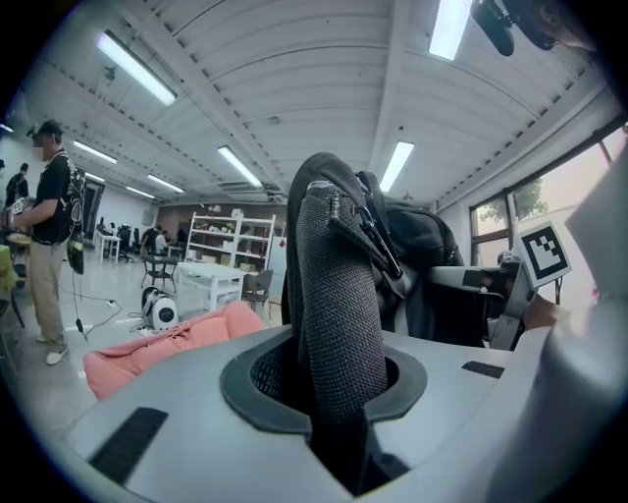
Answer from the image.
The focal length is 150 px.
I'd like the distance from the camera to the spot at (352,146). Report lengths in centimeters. 200.3 centimeters
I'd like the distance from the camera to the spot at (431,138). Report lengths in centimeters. 143.1 centimeters
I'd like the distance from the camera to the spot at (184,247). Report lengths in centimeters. 424.4 centimeters
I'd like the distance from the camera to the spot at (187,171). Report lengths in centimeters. 298.4 centimeters
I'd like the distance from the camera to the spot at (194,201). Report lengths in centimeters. 439.8 centimeters
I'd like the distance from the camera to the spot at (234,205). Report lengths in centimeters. 433.9 centimeters
